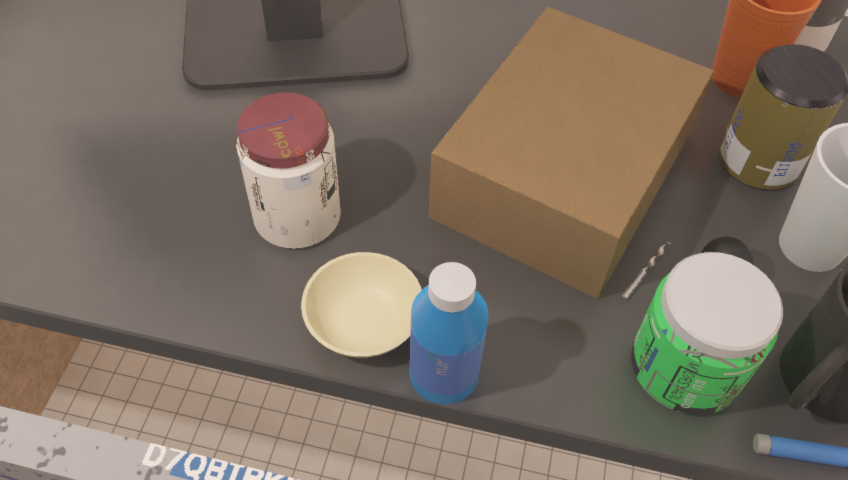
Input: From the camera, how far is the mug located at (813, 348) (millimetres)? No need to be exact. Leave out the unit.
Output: 601
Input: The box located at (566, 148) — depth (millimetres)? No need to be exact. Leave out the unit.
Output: 668
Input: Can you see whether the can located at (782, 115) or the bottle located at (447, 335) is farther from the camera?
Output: can
